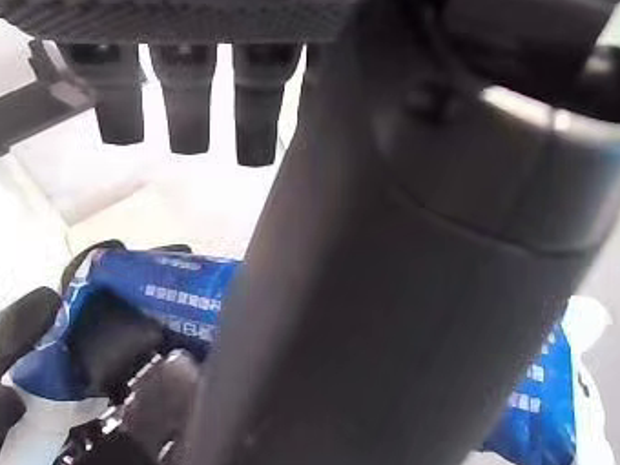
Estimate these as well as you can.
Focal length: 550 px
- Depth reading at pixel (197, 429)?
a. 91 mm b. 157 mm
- a
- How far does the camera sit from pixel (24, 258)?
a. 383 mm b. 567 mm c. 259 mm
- b
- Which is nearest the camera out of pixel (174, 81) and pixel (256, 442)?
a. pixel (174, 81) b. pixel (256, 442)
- b
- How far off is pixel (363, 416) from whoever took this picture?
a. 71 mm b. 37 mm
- a
